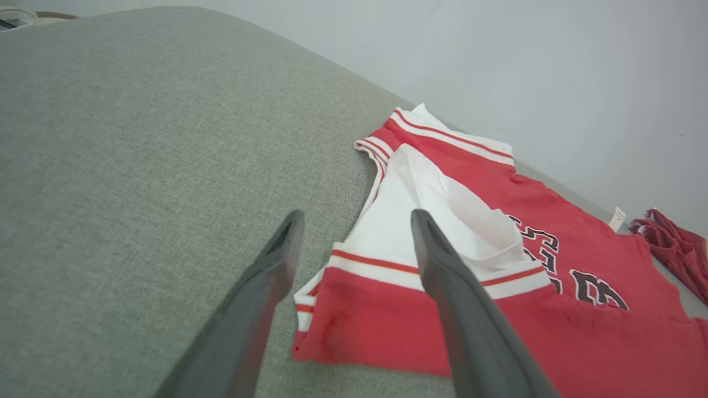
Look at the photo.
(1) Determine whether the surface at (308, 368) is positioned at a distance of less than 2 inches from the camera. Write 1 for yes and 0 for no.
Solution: 0
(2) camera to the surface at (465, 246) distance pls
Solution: 18.1 centimeters
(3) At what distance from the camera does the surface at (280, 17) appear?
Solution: 51.5 centimeters
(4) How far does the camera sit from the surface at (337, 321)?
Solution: 12.8 centimeters
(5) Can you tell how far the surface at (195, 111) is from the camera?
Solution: 18.4 centimeters
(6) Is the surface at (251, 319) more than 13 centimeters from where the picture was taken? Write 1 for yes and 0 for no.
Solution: 0
